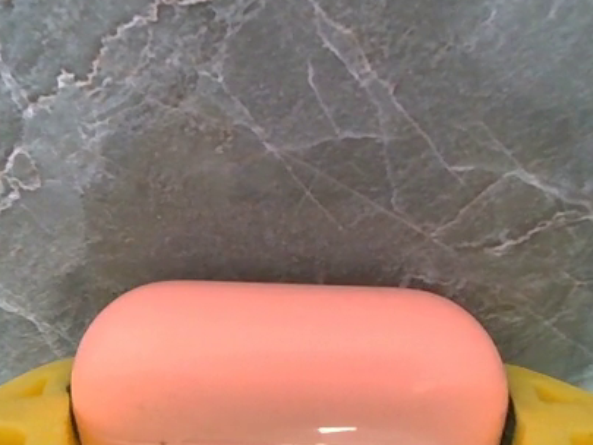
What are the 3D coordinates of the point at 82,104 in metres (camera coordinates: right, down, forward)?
(-0.029, -0.016, 0.078)

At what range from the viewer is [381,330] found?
7.4 cm

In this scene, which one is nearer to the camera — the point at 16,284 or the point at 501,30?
the point at 501,30

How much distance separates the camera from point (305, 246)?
0.086 metres

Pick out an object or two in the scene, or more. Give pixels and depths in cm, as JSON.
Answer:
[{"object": "pink charging case", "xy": [287, 398], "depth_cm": 7.3}]

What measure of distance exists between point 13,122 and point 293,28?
1.65 inches

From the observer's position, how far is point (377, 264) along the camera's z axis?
0.282 feet

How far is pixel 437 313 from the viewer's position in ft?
0.251

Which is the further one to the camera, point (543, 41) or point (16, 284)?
point (16, 284)

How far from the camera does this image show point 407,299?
0.257 ft

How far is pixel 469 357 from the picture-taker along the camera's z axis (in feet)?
0.243

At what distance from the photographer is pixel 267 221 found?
0.084 meters

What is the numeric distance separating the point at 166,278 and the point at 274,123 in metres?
0.032

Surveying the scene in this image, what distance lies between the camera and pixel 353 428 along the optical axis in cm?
7.4

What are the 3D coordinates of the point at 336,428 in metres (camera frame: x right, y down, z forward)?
(0.005, 0.026, 0.074)

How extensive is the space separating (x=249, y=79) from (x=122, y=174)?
2.4 centimetres

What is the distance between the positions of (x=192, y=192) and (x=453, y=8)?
43 millimetres
